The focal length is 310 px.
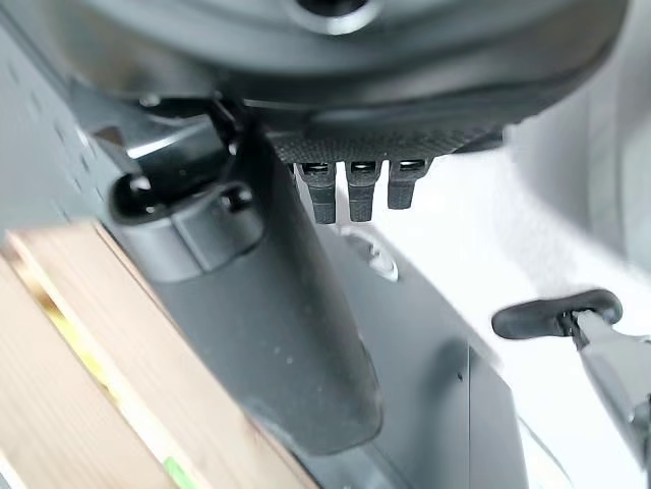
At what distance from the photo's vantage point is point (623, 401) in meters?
0.356

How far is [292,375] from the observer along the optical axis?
7.9 centimetres

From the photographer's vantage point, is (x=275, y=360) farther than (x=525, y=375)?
No

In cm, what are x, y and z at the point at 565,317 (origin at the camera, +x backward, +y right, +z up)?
(-53.5, 43.0, -10.8)

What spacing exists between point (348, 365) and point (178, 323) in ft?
0.158

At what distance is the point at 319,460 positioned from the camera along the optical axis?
25.1 cm

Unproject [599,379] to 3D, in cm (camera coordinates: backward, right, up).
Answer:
(-40.6, 37.5, -16.6)

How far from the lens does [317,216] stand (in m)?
0.175

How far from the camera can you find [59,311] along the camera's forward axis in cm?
26.7

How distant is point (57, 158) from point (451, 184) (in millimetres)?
564

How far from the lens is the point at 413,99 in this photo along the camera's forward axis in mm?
56

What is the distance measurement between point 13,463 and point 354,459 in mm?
244

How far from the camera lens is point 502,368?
609mm

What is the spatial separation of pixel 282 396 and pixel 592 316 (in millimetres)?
646

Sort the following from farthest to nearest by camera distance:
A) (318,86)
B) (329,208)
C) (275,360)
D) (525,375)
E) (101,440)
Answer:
1. (525,375)
2. (101,440)
3. (329,208)
4. (275,360)
5. (318,86)

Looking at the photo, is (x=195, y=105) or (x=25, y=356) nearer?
(x=195, y=105)

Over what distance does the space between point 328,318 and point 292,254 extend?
0.072 feet

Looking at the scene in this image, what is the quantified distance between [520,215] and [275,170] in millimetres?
597

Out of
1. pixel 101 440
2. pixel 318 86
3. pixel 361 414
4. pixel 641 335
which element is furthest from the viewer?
pixel 641 335

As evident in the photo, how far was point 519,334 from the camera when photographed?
22.49 inches

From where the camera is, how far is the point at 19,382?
22.3 centimetres

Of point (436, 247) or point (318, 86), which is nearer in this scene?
point (318, 86)

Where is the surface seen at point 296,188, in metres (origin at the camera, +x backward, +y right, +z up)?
(-0.074, -0.006, 0.016)
